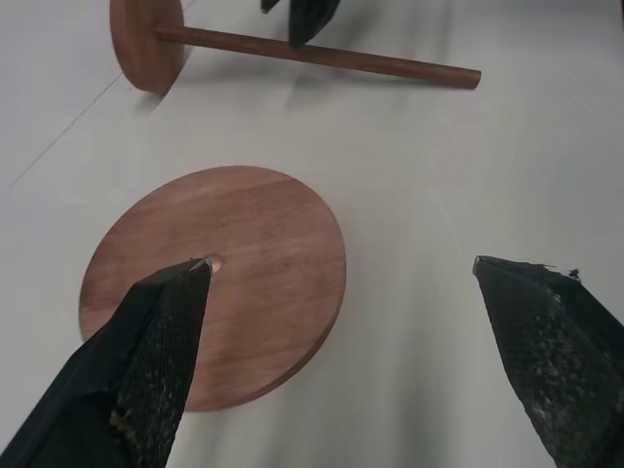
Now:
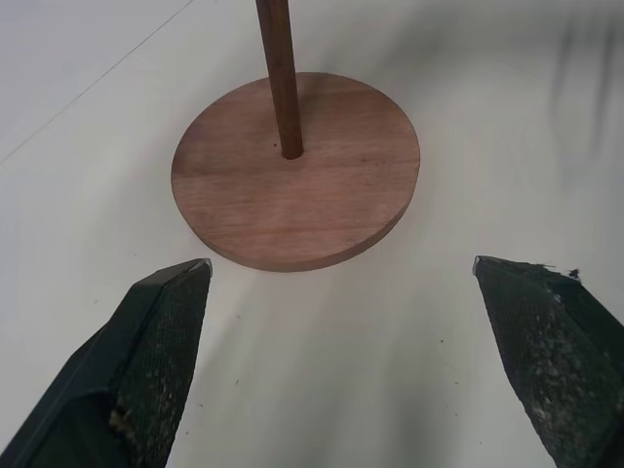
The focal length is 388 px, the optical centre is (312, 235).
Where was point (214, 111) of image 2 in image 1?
[125, 224]
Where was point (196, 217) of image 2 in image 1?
hidden
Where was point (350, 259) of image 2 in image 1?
[285, 380]
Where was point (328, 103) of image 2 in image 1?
[245, 200]
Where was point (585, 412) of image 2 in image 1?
on the gripper
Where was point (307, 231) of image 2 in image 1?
[232, 359]
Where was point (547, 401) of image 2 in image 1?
on the gripper
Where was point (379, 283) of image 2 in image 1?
[319, 405]
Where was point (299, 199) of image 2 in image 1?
[222, 320]
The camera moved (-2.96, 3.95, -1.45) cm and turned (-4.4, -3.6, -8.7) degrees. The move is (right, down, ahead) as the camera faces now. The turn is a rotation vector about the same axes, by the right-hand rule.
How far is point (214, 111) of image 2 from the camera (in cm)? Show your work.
In image 1: (125, 224)
Lens distortion: small
Corrected for the turn = (125, 224) rotated by (4.4, 3.6, 8.7) degrees = (159, 169)
Shift in y = 169 - 111 = 58 px
Pixels from centre = 169 - 235 = -66 px
Depth = (focal length × move down - pixels from centre × move ahead) / shift = (388 × 3.95 - (-66) × (-1.45)) / 58 = (1532.6 - 95.7) / 58 = 1436.9 / 58 = 24.8 cm
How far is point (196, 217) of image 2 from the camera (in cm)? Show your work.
In image 1: hidden, so can't triangulate
Depth by eye ≈ 20.8 cm
